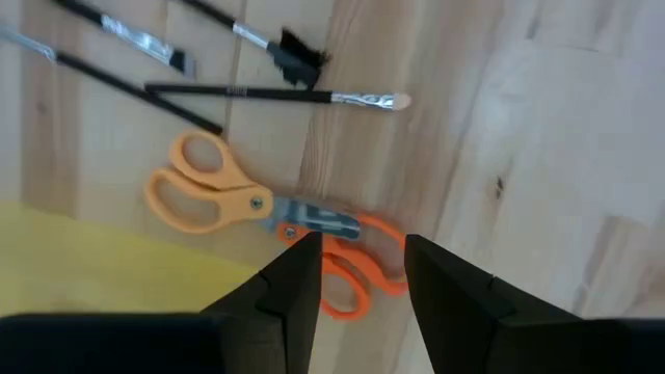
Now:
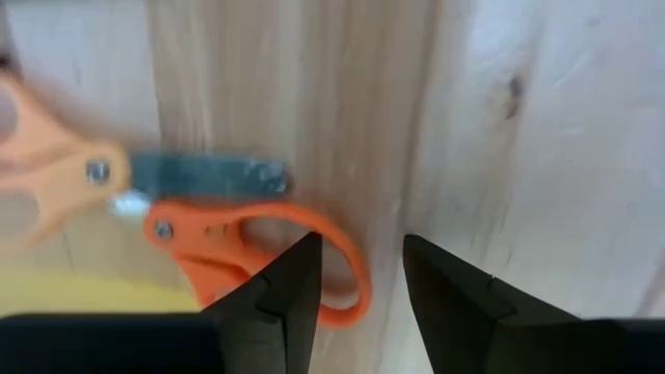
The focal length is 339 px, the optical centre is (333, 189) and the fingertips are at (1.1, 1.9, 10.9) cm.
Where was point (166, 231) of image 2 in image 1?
[292, 233]
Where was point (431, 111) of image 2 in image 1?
[454, 189]
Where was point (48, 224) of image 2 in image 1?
[223, 226]
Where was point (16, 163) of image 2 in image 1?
[217, 188]
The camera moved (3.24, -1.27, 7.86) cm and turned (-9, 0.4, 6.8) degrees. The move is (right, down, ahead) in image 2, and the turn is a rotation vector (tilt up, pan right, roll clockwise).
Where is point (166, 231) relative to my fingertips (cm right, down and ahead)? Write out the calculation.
Same point in image 1: (292, 233)
Lens distortion: small
Without the rotation = (292, 233) rotated by (9, -0.4, -6.8) degrees = (292, 184)
Disparity in x = 292 - 166 = 126 px
Pixels from centre = 292 - 333 = -41 px
Depth = (focal length · move right - pixels from centre · move ahead) / disparity = (339 · 3.24 - (-41) · 7.86) / 126 = (1098.36 - (-322.26)) / 126 = 1420.62 / 126 = 11.3 cm
Right of the camera = (x - centre x) · depth / focal length = (166 - 333) · 11.3 / 339 = -5.6 cm
Down from the camera = (y - centre y) · depth / focal length = (231 - 189) · 11.3 / 339 = 1.4 cm
From the fingertips = (right, down, depth) - fingertips = (-5.6, 1.4, 11.3) - (1.1, 1.9, 10.9) = (-6.7, -0.5, 0.4) cm
Between the fingers? no
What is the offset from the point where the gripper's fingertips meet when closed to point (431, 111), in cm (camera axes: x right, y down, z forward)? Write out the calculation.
Same point in image 1: (454, 189)
Lens distortion: small, but the parallax is too slight for a reliable depth
Depth ≈ 9.5 cm
Right of the camera = (x - centre x) · depth / focal length = (431 - 333) · 9.5 / 339 = 2.7 cm
Down from the camera = (y - centre y) · depth / focal length = (111 - 189) · 9.5 / 339 = -2.2 cm
From the fingertips = (right, down, depth) - fingertips = (2.7, -2.2, 9.5) - (1.1, 1.9, 10.9) = (1.6, -4.1, -1.4) cm
Between the fingers? no
